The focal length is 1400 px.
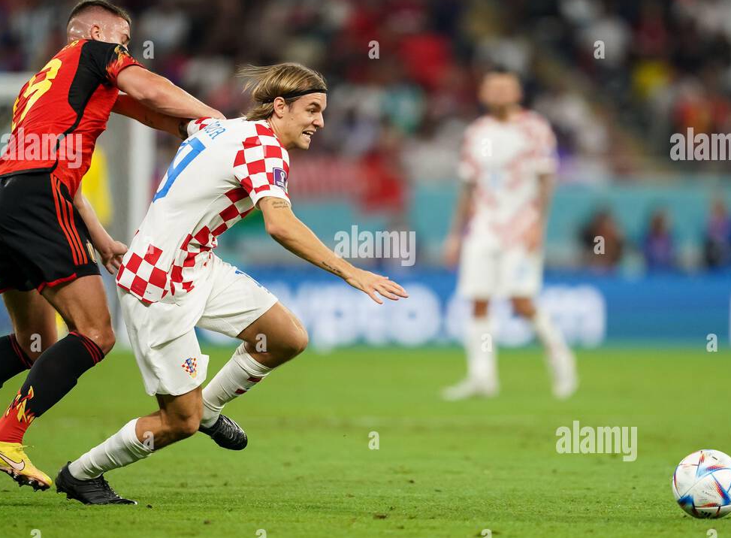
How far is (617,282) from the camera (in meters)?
17.6

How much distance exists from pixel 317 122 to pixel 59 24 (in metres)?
15.2

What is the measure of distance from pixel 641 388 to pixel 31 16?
12043 mm

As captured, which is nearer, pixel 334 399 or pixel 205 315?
pixel 205 315

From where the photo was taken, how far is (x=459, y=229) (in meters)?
12.1

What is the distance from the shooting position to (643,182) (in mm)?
18018

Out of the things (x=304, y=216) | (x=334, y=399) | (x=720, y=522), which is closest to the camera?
(x=720, y=522)

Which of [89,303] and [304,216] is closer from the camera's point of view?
[89,303]

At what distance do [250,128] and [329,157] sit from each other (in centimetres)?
1233

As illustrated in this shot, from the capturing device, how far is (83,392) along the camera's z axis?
11719mm

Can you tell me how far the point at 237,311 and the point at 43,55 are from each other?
14.4 meters

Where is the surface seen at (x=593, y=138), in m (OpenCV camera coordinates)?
(3.45, -1.98, 21.23)

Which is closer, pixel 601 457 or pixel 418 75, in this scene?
pixel 601 457

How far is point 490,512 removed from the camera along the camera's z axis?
6.16 meters

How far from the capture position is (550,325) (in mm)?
12087

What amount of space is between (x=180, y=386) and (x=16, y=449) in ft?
2.47

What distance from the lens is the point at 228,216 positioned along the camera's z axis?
6108mm

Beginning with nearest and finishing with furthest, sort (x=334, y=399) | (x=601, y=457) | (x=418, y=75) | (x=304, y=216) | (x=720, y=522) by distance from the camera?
(x=720, y=522)
(x=601, y=457)
(x=334, y=399)
(x=304, y=216)
(x=418, y=75)

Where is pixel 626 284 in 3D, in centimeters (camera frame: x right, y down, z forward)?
(328, 19, 1760)

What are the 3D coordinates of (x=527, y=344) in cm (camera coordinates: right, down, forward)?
(204, 95, 1756)

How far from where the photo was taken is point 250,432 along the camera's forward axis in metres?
9.36

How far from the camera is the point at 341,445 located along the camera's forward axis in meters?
8.66

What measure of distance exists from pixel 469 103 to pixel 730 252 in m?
4.95
